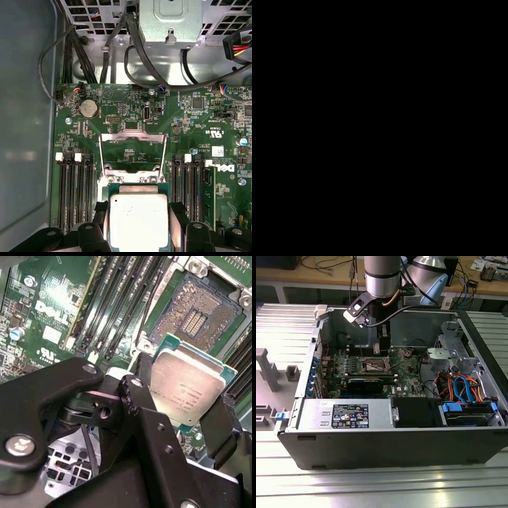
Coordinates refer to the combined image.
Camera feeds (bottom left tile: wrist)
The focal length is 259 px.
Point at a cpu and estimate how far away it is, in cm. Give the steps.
Pixel: (188, 392)
Edge pixels: (152, 366), (214, 402)
Apparent size = sqrt((214 - 152)**2 + (402 - 366)**2) = 72 px
Real size ~ 4.2 cm
Distance from the camera = focal length * real size / apparent size = 259 * 4.2 / 72 = 15.1 cm
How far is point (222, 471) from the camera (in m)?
0.118
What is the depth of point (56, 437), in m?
0.097
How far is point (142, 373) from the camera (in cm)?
12.8
